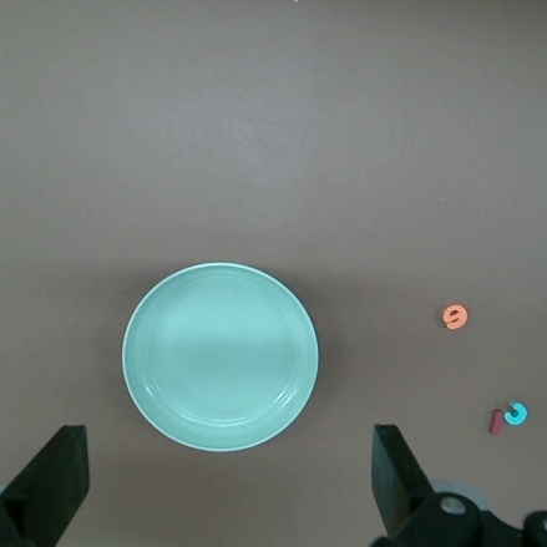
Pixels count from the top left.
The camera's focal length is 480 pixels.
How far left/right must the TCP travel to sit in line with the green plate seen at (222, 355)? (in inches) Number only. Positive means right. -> -1.3
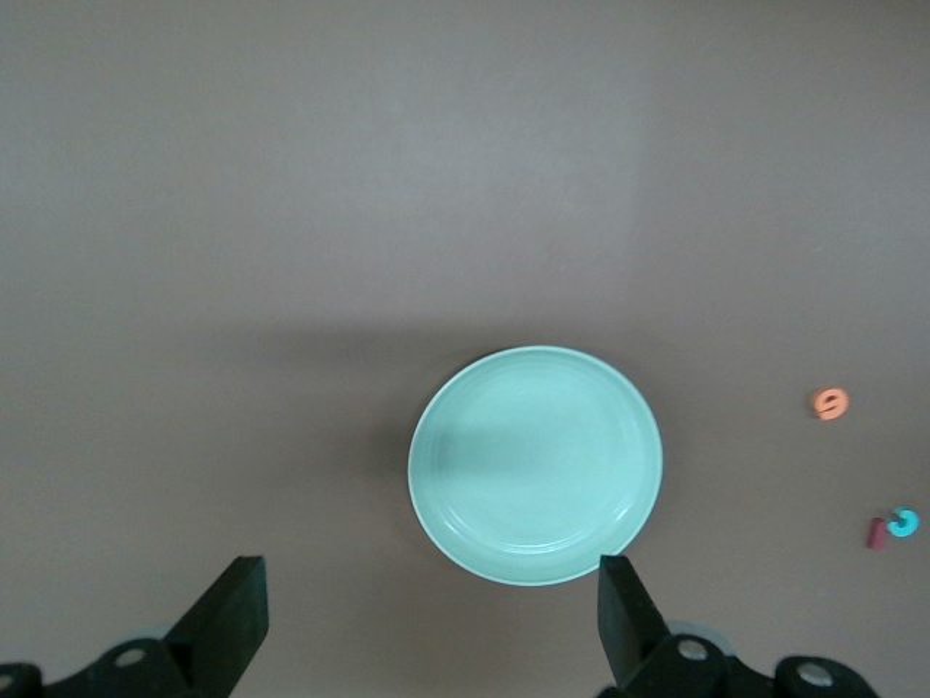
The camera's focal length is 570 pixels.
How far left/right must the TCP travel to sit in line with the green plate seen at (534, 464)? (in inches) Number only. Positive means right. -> +2.5
